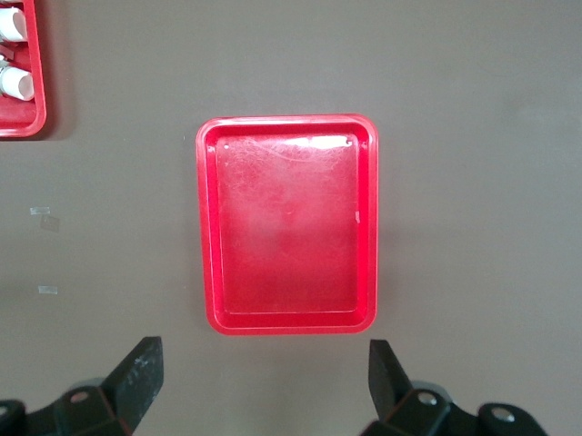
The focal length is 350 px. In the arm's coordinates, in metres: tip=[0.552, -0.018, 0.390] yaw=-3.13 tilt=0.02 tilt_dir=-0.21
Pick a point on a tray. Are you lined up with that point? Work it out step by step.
Tray: pixel (287, 183)
Spot straight below the gripper: (289, 229)
Error right in the picture ≈ -0.001 m
Error up in the picture ≈ 0.072 m
Picture right, in the arm's axes = (cos(yaw), sin(yaw)) = (cos(-3.13), sin(-3.13)) = (-1.000, -0.012)
Picture up, in the arm's axes = (-sin(yaw), cos(yaw)) = (0.012, -1.000)
Move = error right × picture right + error up × picture up = -0.001 × (-1.000, -0.012) + 0.072 × (0.012, -1.000) = (0.002, -0.072) m
New position = tip + move = (0.552, -0.018) + (0.002, -0.072) = (0.554, -0.090) m
Distance to move = √(0.002² + (-0.072)²) = 0.072 m
Lined up (within 0.02 m)? 0.072 ≥ 0.02, so no
